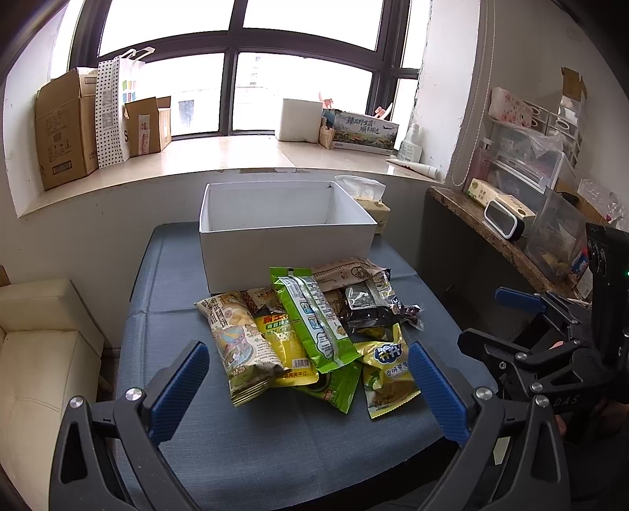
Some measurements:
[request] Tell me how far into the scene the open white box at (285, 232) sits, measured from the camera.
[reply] 35.3 centimeters
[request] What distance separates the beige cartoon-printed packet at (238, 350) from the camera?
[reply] 25.7 centimeters
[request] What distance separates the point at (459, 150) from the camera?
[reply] 65.3 centimeters
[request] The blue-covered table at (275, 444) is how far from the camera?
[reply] 22.4 centimeters
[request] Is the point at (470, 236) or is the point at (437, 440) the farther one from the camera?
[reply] The point at (470, 236)
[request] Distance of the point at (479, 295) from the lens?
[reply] 114.4 centimeters
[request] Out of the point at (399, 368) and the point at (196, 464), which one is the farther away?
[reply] The point at (399, 368)
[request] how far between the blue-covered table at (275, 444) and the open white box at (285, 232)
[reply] 28.8 centimeters
